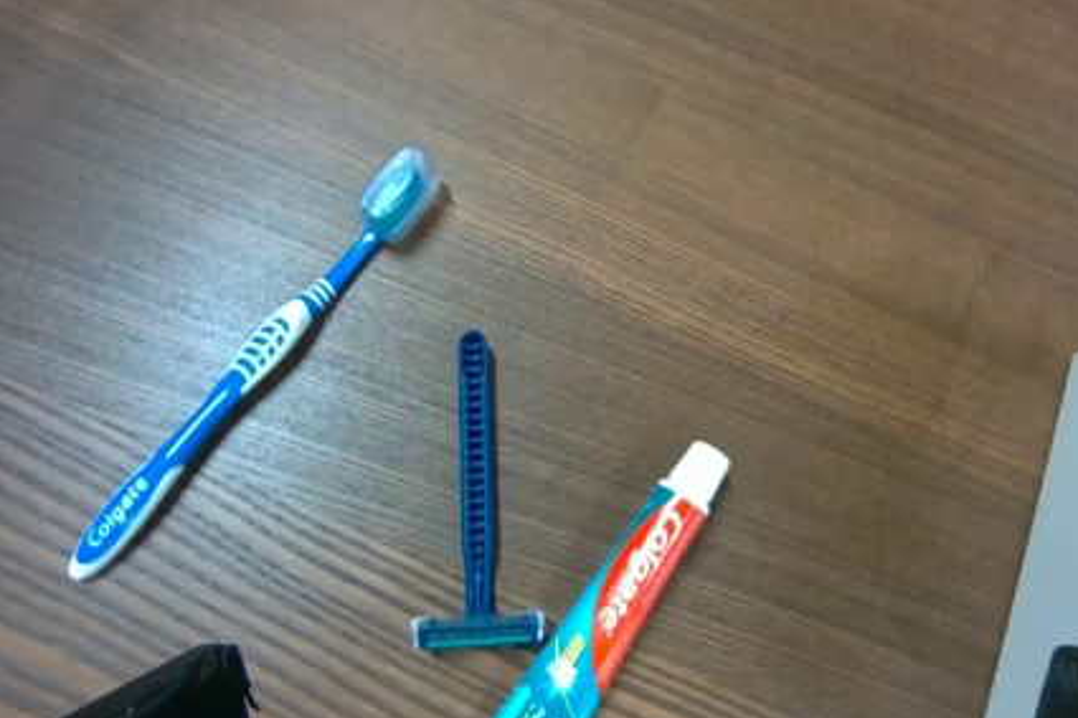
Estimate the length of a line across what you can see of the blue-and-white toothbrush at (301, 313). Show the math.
Physical span ≈ 18.5 cm
Edge pixels: (82, 579), (427, 163)
Span in the image = √((427 − 82)² + (579 − 163)²) = 540 px
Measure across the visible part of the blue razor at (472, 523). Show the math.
Physical span ≈ 11.2 cm
Edge pixels: (462, 336), (479, 648)
Span in the image = √((479 − 462)² + (648 − 336)²) = 312 px
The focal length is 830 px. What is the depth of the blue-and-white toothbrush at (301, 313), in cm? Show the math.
Depth = focal length × physical span / span in the image = 830 × 18.5 / 540 = 28.4 cm
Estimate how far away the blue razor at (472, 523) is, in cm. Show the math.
Depth = focal length × physical span / span in the image = 830 × 11.2 / 312 = 29.8 cm
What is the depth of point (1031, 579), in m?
0.325
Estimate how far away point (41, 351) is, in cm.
28.8
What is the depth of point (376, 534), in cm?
29.3
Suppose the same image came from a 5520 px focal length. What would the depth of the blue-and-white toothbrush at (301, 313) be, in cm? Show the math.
Depth = focal length × physical span / span in the image = 5520 × 18.5 / 540 = 189.1 cm
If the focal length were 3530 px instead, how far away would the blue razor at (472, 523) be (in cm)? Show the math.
Depth = focal length × physical span / span in the image = 3530 × 11.2 / 312 = 126.7 cm
